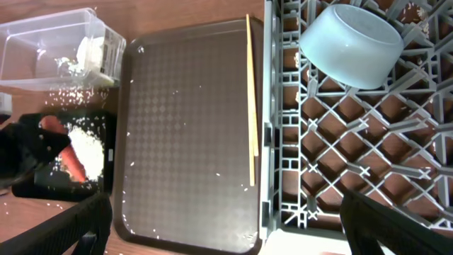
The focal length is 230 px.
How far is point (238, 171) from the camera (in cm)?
38.4
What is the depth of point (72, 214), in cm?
7.0
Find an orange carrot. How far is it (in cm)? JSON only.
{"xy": [51, 124], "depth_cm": 40.6}
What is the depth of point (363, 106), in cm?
32.2
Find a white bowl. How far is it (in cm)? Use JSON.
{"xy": [351, 43], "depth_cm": 23.9}
